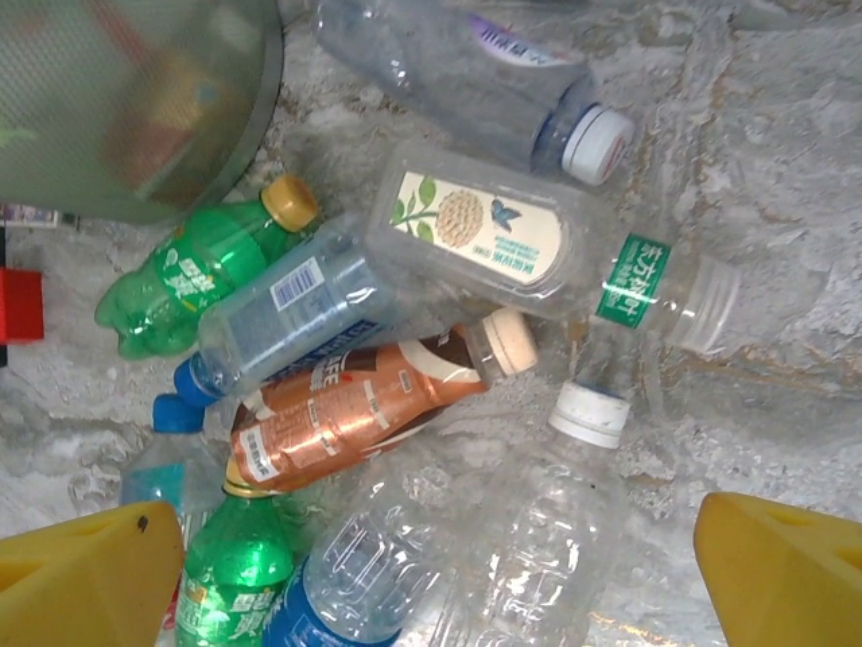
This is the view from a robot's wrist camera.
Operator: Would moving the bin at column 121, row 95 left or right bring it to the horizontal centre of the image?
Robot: right
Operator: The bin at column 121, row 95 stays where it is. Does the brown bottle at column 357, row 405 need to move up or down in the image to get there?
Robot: up
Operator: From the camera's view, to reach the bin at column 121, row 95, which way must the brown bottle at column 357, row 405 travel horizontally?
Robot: left
